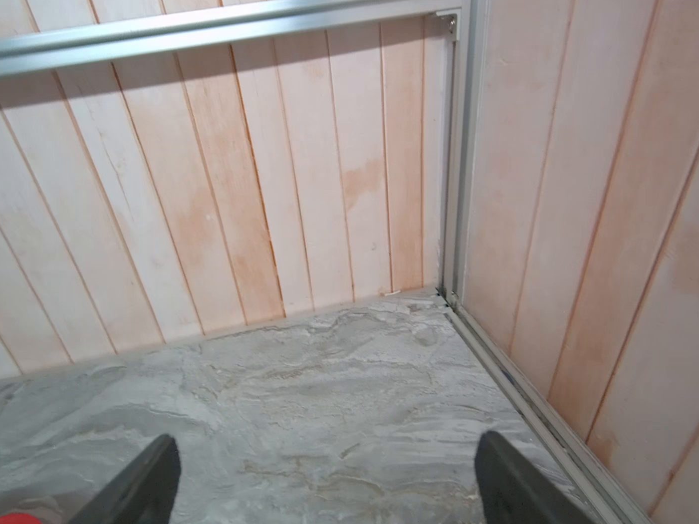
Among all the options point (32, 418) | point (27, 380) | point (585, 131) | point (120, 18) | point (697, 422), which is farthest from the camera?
point (27, 380)

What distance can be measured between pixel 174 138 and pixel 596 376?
54.0 centimetres

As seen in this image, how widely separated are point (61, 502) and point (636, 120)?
60.1 cm

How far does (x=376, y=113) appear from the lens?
0.465 meters

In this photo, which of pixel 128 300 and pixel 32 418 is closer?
pixel 32 418

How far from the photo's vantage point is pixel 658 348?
0.290 meters

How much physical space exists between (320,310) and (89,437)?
0.325m

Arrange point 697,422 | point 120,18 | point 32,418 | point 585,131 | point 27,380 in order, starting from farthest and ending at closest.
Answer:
point 27,380 → point 32,418 → point 120,18 → point 585,131 → point 697,422

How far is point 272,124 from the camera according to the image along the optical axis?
440 mm

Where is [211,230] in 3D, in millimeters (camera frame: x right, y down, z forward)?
(-204, -43, 479)

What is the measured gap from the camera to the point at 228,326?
544 mm

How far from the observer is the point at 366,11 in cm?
37.0

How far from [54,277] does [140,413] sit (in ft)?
0.776

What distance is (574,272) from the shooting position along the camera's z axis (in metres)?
0.357

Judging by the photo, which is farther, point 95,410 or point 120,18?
point 95,410

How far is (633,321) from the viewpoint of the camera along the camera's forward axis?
307mm

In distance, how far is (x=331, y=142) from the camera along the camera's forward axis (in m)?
0.467

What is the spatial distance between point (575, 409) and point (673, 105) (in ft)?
0.932

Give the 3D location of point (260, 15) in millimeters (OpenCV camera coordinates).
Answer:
(-95, -244, 347)

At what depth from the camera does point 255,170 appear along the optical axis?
0.460 meters

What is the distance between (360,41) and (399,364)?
384 mm

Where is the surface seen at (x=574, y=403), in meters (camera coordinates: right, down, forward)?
(0.242, 0.143, 0.385)

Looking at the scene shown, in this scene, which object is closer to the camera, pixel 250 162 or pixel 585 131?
pixel 585 131
